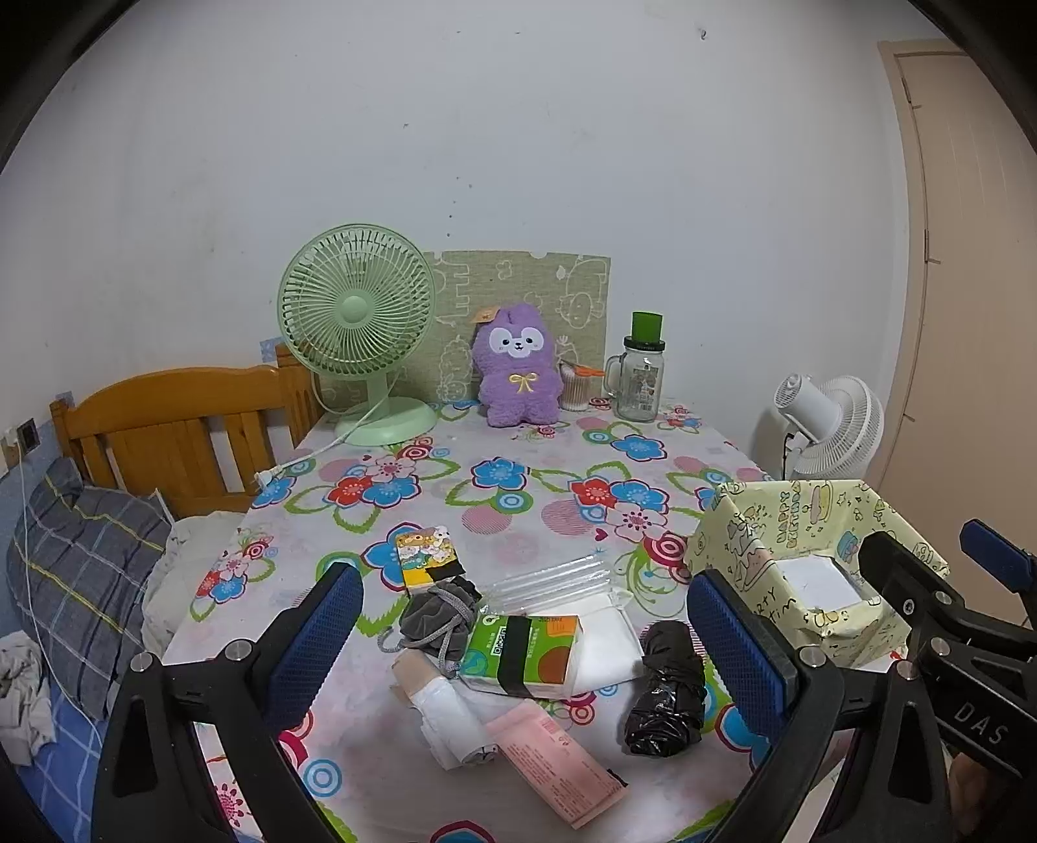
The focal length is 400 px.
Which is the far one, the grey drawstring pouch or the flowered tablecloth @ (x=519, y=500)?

flowered tablecloth

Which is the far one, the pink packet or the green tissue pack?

green tissue pack

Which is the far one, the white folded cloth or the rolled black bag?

white folded cloth

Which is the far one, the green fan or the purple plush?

purple plush

